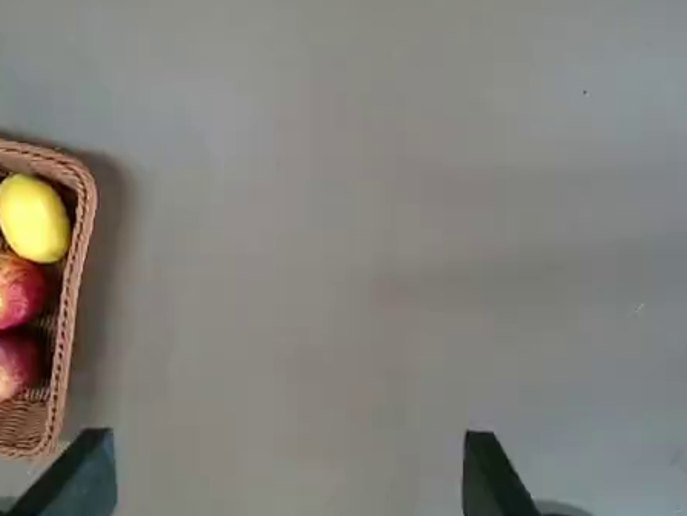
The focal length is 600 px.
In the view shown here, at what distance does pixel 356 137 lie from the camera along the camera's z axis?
1.889 ft

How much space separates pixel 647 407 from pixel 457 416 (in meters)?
0.199

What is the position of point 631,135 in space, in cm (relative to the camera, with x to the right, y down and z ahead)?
(27.9, -11.9, 58.1)

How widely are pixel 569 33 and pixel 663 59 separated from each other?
0.094m

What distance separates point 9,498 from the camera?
2.083 feet

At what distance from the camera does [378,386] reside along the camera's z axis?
0.622 m

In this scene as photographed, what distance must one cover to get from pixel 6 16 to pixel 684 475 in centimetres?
83.2

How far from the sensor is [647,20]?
0.562m

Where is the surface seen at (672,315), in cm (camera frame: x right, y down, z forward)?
(33.5, 5.9, 61.5)

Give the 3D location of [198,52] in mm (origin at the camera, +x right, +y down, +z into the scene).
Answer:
(-138, -195, 558)

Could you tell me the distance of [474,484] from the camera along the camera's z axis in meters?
0.130

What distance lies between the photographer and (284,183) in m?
0.582

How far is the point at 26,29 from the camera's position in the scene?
0.550 m

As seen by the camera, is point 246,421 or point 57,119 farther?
point 246,421

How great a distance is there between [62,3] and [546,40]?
0.460m

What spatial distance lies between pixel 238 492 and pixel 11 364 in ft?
0.874

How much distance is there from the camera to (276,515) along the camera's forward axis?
64.5cm

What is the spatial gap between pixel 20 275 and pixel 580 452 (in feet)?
1.925

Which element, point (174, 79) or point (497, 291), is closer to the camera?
point (174, 79)

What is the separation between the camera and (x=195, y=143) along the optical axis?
0.573m
